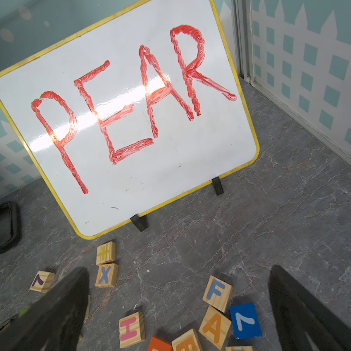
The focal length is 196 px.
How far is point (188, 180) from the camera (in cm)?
34.8
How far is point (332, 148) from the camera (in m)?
0.385
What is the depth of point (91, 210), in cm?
34.5
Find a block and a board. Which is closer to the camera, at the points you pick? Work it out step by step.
Block: pixel (215, 326), depth ≈ 23.8 cm
Board: pixel (176, 170), depth ≈ 34.2 cm
Depths: 23.8 < 34.2
Answer: block
